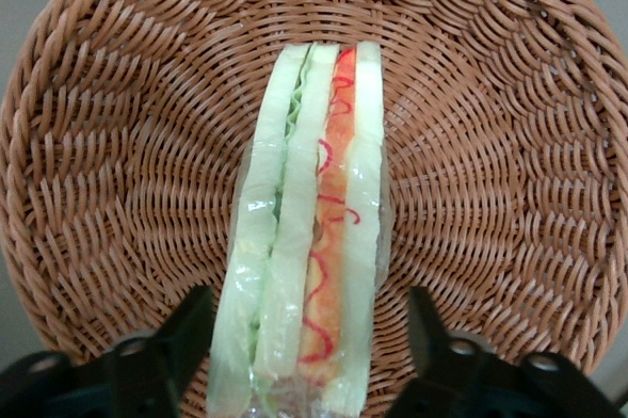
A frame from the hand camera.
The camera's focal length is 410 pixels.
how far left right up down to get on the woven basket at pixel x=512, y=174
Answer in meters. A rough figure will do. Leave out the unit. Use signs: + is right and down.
0.10, -0.04
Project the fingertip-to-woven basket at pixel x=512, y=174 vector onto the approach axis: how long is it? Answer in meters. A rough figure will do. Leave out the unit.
0.06
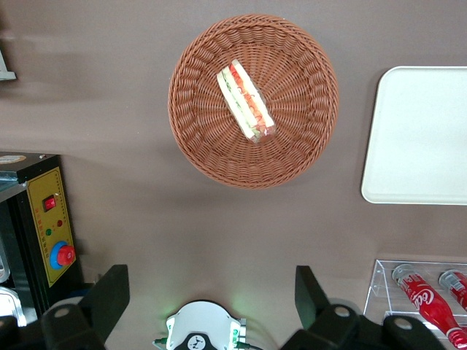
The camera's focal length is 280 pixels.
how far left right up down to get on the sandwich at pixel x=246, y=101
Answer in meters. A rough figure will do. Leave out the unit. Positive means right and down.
0.03, -0.12
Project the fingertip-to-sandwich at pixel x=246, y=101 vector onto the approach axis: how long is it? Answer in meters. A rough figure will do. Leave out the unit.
0.30
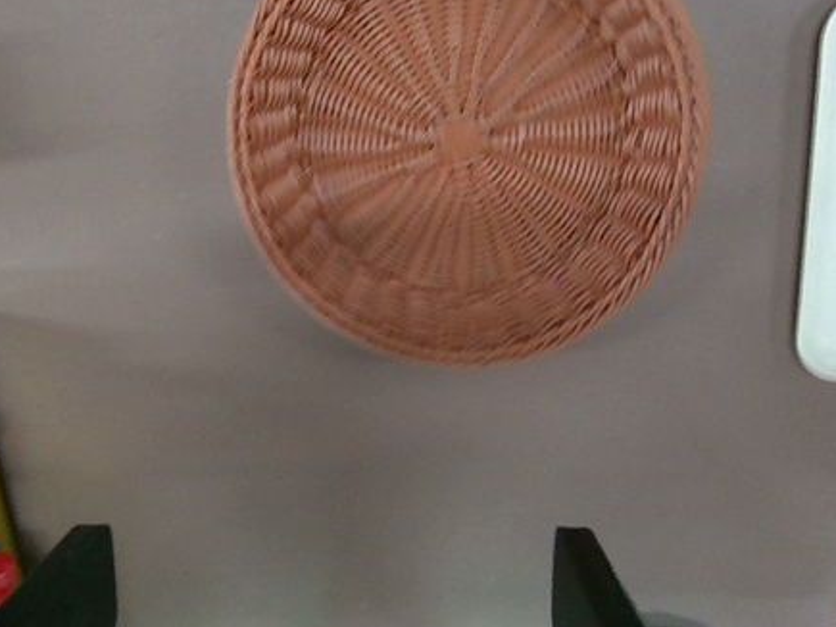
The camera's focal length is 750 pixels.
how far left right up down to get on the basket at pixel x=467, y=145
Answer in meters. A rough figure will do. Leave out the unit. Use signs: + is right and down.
0.06, -0.10
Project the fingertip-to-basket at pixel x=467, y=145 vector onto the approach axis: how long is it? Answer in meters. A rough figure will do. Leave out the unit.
0.36
